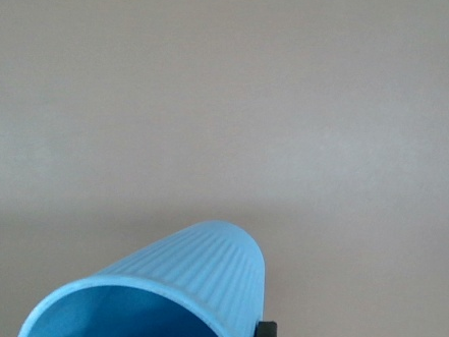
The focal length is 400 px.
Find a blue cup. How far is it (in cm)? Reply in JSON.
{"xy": [160, 314], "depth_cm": 20.7}
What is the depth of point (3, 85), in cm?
51.6
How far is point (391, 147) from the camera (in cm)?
51.6
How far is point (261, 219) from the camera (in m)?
0.522
